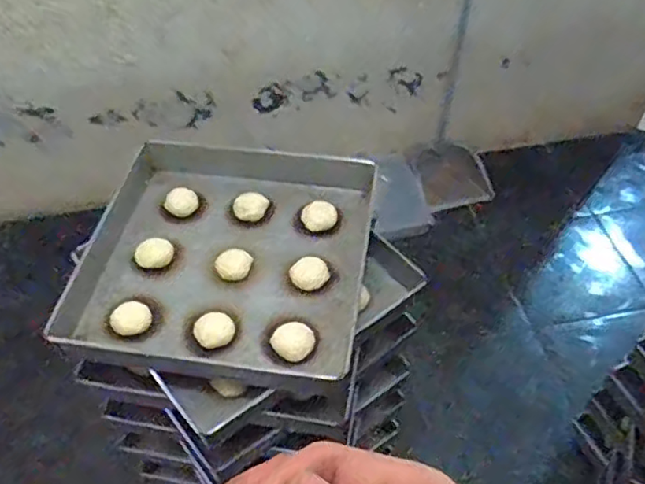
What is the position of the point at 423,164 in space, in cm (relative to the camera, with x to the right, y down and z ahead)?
(35.7, -27.3, 222.0)

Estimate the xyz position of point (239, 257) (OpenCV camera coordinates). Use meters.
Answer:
(-0.128, 0.025, 0.931)

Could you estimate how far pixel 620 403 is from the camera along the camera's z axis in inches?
52.38

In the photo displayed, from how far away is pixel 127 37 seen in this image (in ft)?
5.772

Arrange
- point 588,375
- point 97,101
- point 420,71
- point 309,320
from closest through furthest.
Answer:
point 309,320 → point 588,375 → point 97,101 → point 420,71

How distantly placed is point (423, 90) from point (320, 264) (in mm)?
1331

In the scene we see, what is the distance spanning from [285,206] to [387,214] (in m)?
1.115

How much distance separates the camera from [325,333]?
34.87 inches

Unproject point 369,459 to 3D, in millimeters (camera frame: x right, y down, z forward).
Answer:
(18, 82, 229)

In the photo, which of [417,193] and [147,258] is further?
[417,193]

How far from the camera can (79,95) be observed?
6.056 ft

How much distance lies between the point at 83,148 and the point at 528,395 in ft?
4.953

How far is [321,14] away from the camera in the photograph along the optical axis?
5.964 feet

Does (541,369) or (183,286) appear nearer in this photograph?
(183,286)

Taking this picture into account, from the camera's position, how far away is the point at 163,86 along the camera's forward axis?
6.209ft

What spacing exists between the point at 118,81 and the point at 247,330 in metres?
1.246

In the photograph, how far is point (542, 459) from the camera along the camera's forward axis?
1.528 meters

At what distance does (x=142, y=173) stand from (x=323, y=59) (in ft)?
3.505

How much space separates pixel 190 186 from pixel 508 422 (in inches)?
41.15

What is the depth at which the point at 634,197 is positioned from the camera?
2.049 metres

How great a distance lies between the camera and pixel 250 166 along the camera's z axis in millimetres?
1077

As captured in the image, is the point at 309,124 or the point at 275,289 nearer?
the point at 275,289

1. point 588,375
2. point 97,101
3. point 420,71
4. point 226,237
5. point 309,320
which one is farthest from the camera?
point 420,71
